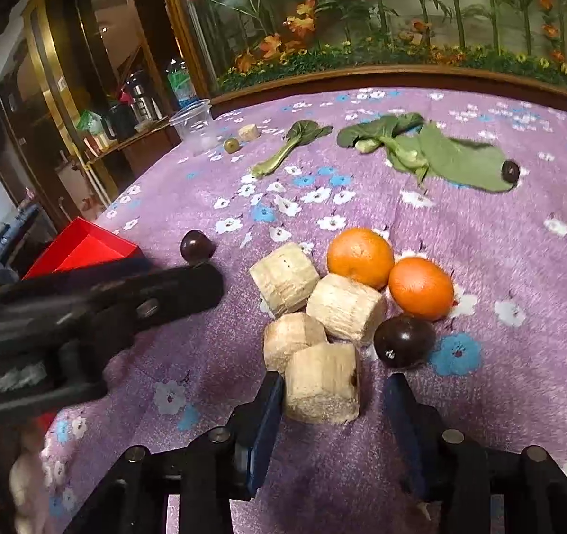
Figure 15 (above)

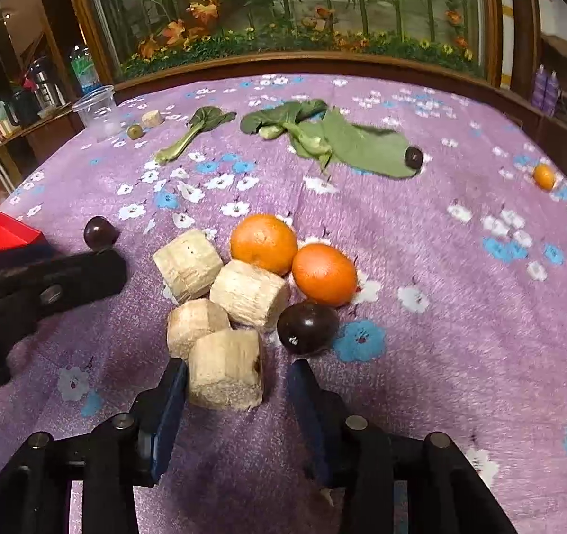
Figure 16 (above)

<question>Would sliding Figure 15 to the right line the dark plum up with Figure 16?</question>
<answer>no</answer>
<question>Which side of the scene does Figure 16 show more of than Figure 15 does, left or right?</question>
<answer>right</answer>
